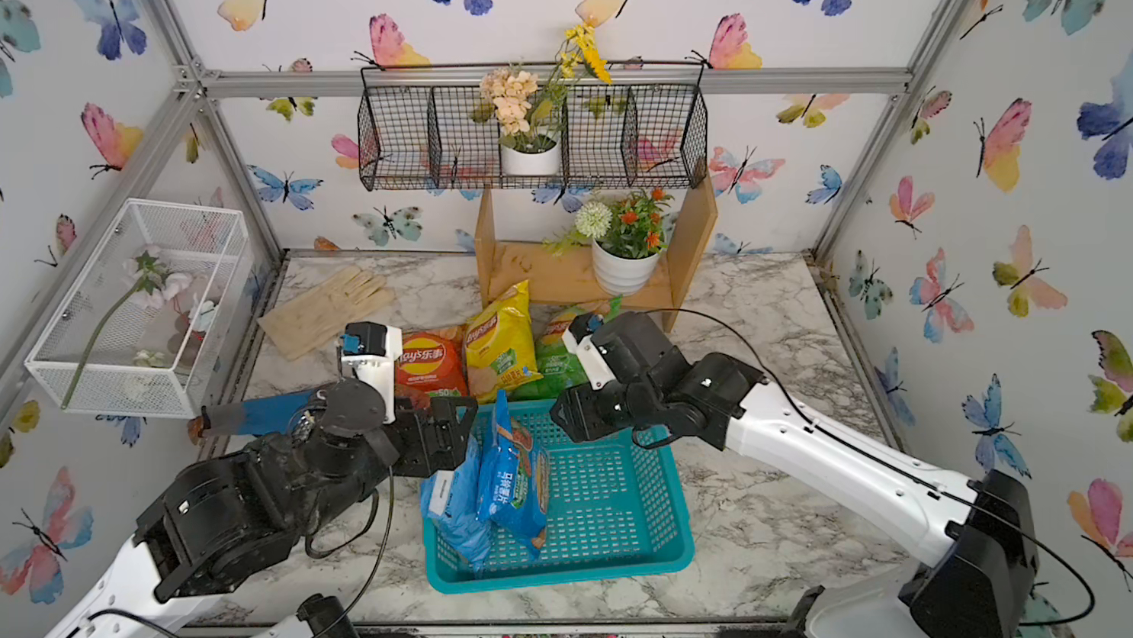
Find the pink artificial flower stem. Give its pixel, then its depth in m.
(153, 282), 0.761 m
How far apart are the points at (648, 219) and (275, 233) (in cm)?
77.9
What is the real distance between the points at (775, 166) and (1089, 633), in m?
0.805
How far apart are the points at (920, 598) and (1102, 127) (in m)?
0.593
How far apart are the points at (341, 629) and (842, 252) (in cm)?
114.4
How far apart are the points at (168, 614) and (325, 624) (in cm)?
32.8
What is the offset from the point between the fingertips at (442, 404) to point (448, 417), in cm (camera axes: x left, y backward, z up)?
-1.9, 9.5, 0.3
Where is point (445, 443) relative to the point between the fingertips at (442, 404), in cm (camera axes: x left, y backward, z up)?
-1.6, 9.4, -2.0
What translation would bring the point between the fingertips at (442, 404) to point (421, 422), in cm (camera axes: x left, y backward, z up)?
0.4, 11.0, 0.2
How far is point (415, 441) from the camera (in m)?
0.515
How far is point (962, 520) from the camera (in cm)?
42.3
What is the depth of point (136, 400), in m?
0.672
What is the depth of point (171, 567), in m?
0.380
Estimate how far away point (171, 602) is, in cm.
37.6
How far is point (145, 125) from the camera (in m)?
0.861
